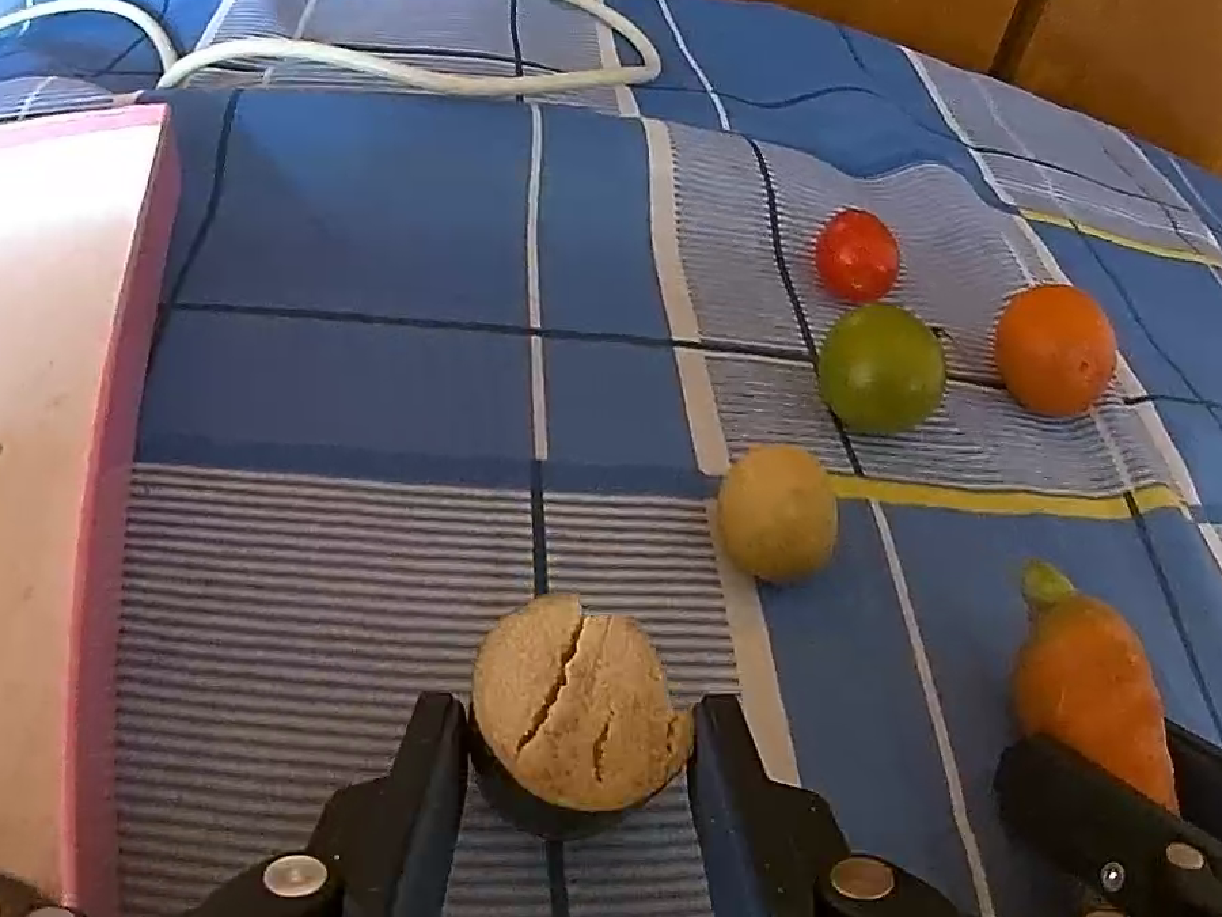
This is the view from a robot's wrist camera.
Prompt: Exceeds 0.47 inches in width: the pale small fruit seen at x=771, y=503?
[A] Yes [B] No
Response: [A] Yes

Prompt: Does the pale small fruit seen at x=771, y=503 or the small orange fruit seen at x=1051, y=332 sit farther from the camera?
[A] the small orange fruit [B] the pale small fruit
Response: [A] the small orange fruit

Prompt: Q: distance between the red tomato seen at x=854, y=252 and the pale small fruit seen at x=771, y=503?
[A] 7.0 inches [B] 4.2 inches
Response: [B] 4.2 inches

